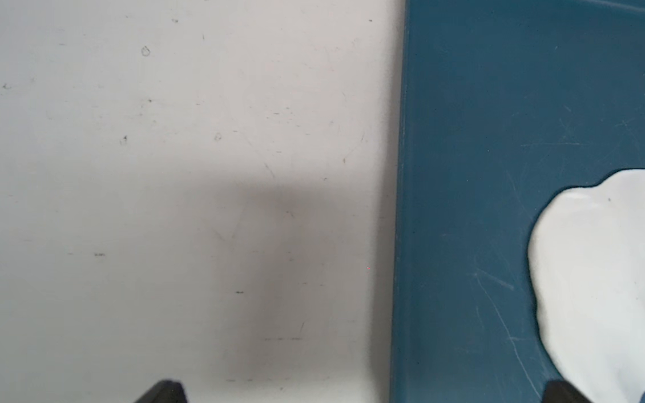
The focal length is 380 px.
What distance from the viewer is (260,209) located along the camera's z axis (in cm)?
19.3

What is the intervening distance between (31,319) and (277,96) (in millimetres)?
141

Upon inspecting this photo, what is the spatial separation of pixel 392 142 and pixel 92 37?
0.165 m

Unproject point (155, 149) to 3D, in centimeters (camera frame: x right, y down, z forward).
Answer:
(-8.0, -2.4, 19.8)

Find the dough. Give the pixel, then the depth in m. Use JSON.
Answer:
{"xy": [638, 269], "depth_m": 0.184}

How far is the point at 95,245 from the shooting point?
0.186 metres

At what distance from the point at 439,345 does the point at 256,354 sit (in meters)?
0.082

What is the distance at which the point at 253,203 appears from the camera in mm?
193

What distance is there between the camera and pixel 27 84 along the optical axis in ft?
0.669

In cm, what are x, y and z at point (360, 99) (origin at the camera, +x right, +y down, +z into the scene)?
(2.2, -5.4, 21.0)

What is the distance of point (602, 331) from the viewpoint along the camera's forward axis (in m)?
0.175

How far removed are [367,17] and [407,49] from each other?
36 millimetres

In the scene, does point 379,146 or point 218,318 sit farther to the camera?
point 379,146

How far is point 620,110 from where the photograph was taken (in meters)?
0.212

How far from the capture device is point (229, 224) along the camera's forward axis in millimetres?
190

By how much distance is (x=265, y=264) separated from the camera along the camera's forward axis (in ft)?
0.612

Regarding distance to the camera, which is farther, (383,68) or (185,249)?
(383,68)
